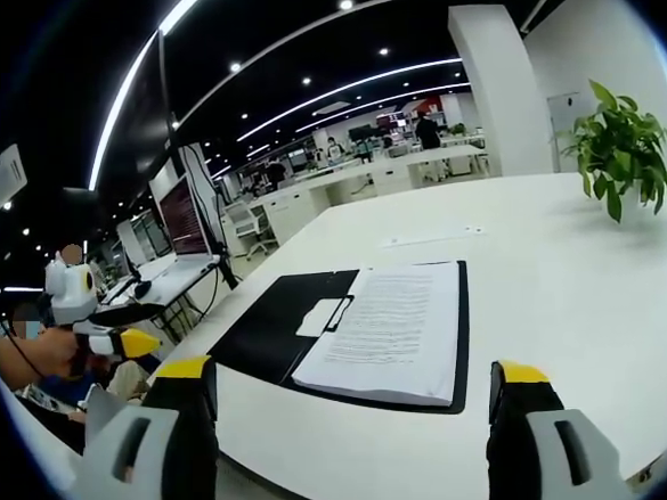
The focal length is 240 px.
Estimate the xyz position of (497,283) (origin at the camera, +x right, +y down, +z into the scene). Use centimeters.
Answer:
(27.8, 5.4, 33.8)

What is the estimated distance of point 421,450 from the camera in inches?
6.43

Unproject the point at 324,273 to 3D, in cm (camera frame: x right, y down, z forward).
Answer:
(-2.3, 5.9, 59.8)

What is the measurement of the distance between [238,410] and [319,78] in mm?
5191

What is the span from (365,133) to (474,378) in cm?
585.3

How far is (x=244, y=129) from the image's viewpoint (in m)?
5.06

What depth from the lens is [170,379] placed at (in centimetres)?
9.6

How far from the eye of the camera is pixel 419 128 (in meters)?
3.92

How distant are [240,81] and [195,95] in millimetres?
803

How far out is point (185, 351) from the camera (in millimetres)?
472

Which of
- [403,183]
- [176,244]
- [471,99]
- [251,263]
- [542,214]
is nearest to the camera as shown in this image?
[542,214]

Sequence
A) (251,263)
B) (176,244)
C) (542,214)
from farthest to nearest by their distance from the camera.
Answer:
(251,263) > (176,244) > (542,214)

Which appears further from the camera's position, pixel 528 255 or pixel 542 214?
pixel 542 214

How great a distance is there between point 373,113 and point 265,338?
21.284ft

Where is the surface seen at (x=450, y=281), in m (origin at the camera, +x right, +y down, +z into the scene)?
(0.203, 0.054, 0.379)

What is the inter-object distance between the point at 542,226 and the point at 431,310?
1.329 ft

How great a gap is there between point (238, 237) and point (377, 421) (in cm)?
346.5

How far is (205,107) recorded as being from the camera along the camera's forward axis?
132.41 inches

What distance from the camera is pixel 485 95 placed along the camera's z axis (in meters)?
1.80

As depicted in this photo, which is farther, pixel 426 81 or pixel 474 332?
pixel 426 81

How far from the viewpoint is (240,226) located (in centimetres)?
335.2

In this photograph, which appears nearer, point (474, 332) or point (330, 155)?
point (474, 332)

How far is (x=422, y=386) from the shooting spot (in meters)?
0.22
